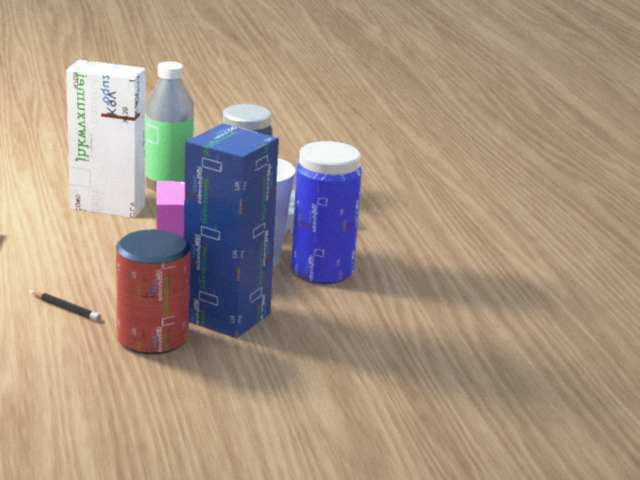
Is the can at [152, 291] or the bottle at [168, 127] the nearer one?
[A] the bottle
[B] the can
-> [B]
camera to the box at [106, 138] distance pls
[A] 6.2 meters
[B] 12.2 meters
[C] 3.1 meters
[D] 1.6 meters
-> [D]
Give an estimate of the distance between the bottle at [168, 127] and the jar at [326, 212].
[A] 0.7 meters
[B] 0.3 meters
[C] 0.2 meters
[D] 0.5 meters
-> [B]
From where this photo was taken, how far away is the jar at [326, 212]?
[A] 2.8 meters
[B] 1.4 meters
-> [B]
Find the depth of pixel [217, 311].
[A] 0.3 meters
[B] 1.4 meters
[C] 0.8 meters
[D] 0.5 meters
-> [B]
Could you figure out which of pixel [27, 27] and pixel [102, 110] is farther away?
[A] pixel [27, 27]
[B] pixel [102, 110]
-> [A]
Pixel [240, 18] or pixel [173, 205], which one's closer?
[A] pixel [240, 18]
[B] pixel [173, 205]
-> [B]
